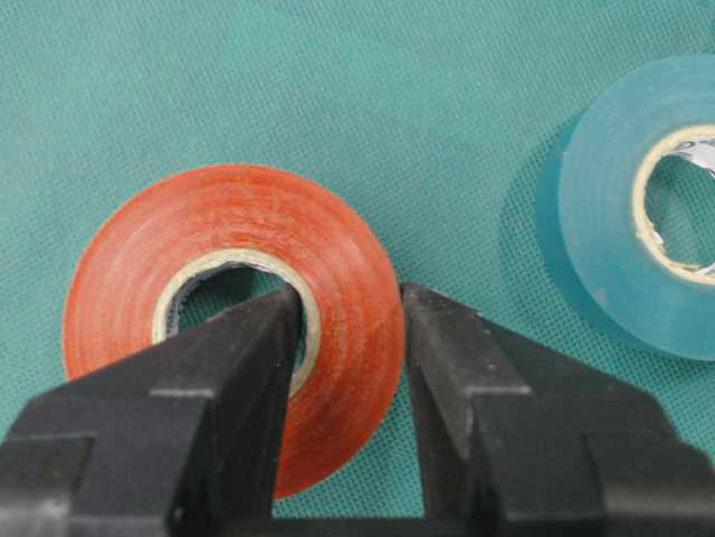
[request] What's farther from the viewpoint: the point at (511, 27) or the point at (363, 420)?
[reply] the point at (511, 27)
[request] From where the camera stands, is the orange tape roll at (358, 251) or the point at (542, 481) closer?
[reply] the point at (542, 481)
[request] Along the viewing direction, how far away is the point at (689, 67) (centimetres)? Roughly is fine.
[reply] 17 centimetres
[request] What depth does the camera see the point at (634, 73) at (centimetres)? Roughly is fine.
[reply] 17 centimetres
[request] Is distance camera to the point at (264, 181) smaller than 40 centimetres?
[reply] yes
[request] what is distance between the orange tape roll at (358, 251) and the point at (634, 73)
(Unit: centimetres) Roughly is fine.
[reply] 8 centimetres
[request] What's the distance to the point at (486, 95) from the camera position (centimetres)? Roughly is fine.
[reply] 19 centimetres
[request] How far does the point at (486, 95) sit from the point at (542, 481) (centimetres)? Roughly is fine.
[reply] 13 centimetres
